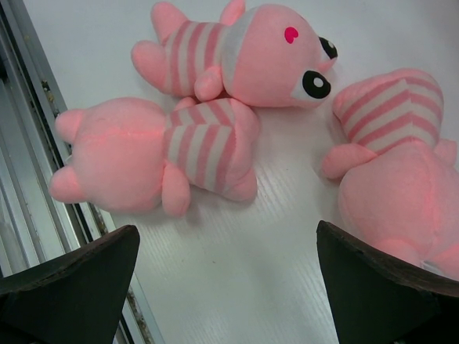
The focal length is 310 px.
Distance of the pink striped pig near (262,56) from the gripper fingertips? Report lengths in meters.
Around 0.183 metres
